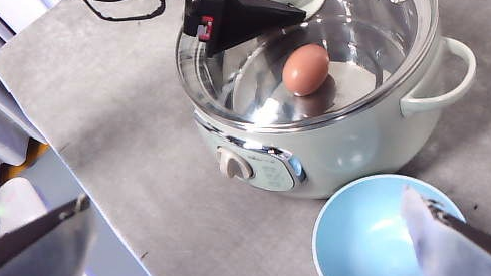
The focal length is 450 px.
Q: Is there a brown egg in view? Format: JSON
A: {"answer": true}
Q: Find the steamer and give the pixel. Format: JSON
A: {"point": [356, 146]}
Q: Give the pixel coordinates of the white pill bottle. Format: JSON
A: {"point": null}
